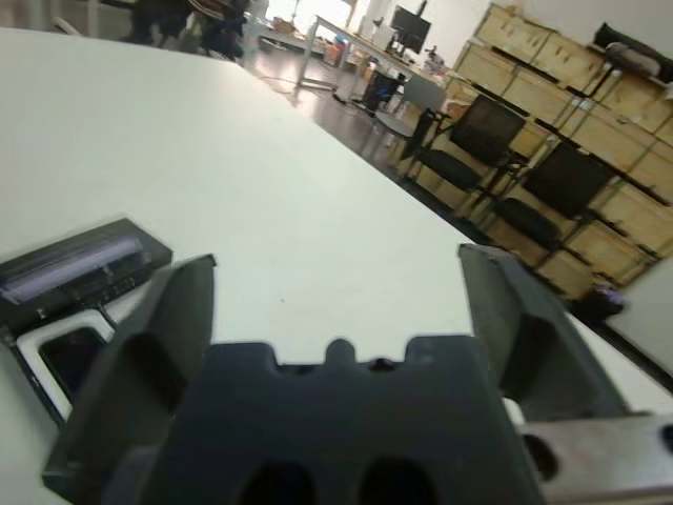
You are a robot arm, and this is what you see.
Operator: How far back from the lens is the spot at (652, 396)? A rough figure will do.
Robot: Roughly 0.4 m from the viewpoint.
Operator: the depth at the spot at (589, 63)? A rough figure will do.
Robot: Close to 2.3 m.
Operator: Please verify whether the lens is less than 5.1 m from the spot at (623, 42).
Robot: Yes.
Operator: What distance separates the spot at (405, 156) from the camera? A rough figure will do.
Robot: 2.5 m.
